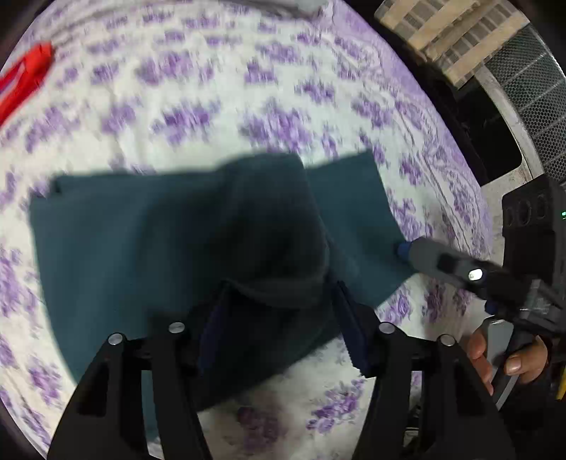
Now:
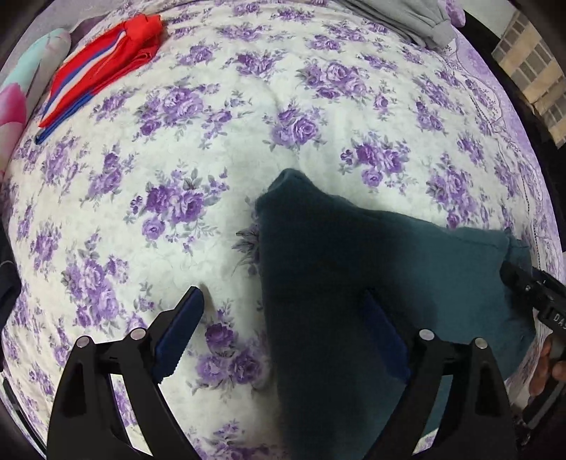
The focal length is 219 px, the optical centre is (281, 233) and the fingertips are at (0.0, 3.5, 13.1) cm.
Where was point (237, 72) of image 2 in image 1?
[90, 85]
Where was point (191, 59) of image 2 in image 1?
[63, 82]
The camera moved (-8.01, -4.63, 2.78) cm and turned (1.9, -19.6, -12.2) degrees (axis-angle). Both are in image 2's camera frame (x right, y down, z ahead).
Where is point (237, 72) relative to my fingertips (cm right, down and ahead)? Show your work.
Same point in image 1: (90, 85)
Lens distortion: too large to triangulate
Estimated depth ~ 16.6 cm
Right of the camera ~ -4.2 cm
Down from the camera ~ -15.5 cm
From the fingertips = (right, down, depth) - fingertips = (-4.2, -15.5, 16.6) - (0.0, 3.5, 13.1) = (-4.2, -19.0, 3.5) cm
Would the fingertips close on that exact spot? no
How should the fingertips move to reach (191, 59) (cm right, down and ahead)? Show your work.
Same point in image 1: (63, 82)
Lens distortion: too large to triangulate
Estimated depth ~ 17.0 cm
Right of the camera ~ -10.0 cm
Down from the camera ~ -19.2 cm
From the fingertips = (right, down, depth) - fingertips = (-10.0, -19.2, 17.0) - (0.0, 3.5, 13.1) = (-10.0, -22.7, 3.9) cm
Would the fingertips close on that exact spot? no
